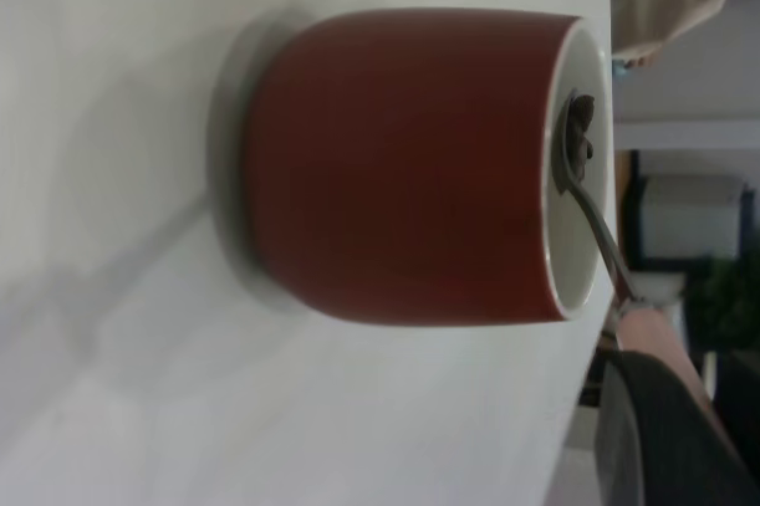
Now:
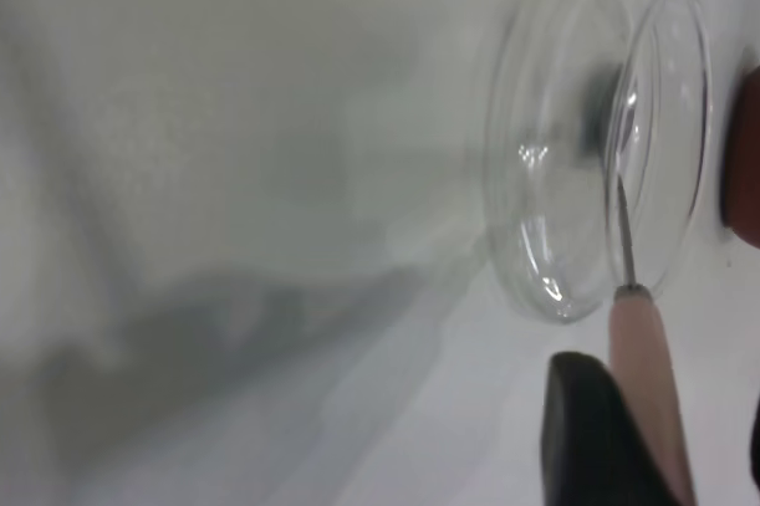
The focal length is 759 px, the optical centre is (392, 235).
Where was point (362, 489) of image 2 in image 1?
out of view
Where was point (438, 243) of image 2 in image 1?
out of view
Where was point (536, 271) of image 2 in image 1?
out of view
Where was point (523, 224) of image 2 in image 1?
out of view
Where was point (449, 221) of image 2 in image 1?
out of view
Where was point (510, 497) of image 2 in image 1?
out of view
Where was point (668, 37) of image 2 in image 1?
out of view
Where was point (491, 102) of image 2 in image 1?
out of view
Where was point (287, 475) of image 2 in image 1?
out of view
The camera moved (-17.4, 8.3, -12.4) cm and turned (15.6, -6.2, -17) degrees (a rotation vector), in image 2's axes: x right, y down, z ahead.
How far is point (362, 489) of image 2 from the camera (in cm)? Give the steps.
Match in image 1: out of view, so can't triangulate
Depth by eye ≈ 14.8 cm
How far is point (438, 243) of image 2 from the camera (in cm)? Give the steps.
Match in image 1: out of view, so can't triangulate
Depth by eye ≈ 15.5 cm
